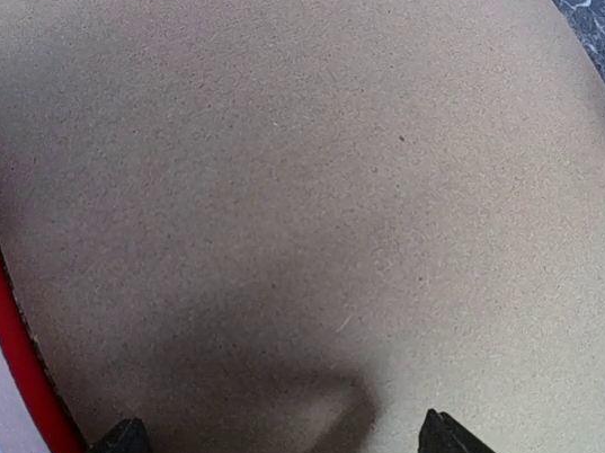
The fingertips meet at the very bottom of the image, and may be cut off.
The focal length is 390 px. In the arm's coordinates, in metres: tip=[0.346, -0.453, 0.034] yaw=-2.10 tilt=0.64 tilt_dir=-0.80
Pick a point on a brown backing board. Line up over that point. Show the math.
Brown backing board: pixel (297, 189)
Where the gripper would land: (275, 424)
Error right in the picture ≈ 0.008 m
Error up in the picture ≈ 0.073 m
Picture right, in the arm's axes = (cos(yaw), sin(yaw)) = (cos(-2.10), sin(-2.10)) = (-0.505, -0.863)
Picture up, in the arm's axes = (-sin(yaw), cos(yaw)) = (0.863, -0.505)
Move = error right × picture right + error up × picture up = 0.008 × (-0.505, -0.863) + 0.073 × (0.863, -0.505) = (0.059, -0.044) m
Target = tip + move = (0.346, -0.453) + (0.059, -0.044) = (0.405, -0.497) m
Distance to move = √(0.059² + (-0.044)²) = 0.074 m
Lined up before moving (within 0.02 m)? 0.074 ≥ 0.02, so no
